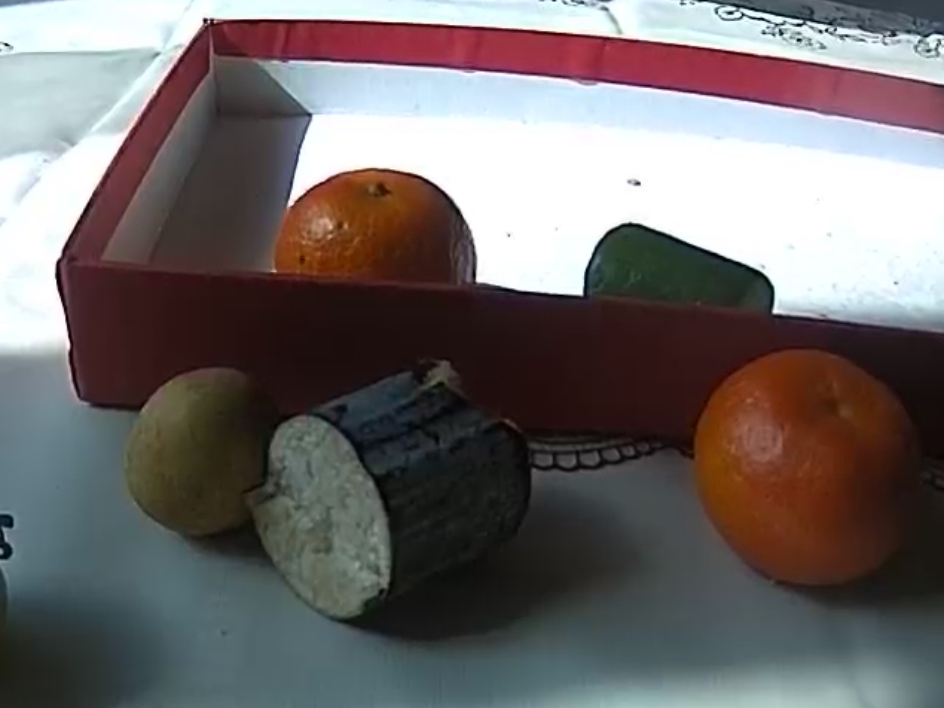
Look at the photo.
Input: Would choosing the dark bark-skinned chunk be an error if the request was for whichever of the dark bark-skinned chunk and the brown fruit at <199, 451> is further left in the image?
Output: yes
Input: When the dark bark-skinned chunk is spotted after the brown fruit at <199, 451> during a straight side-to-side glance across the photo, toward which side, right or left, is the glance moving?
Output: right
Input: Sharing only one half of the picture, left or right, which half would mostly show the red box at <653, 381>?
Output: right
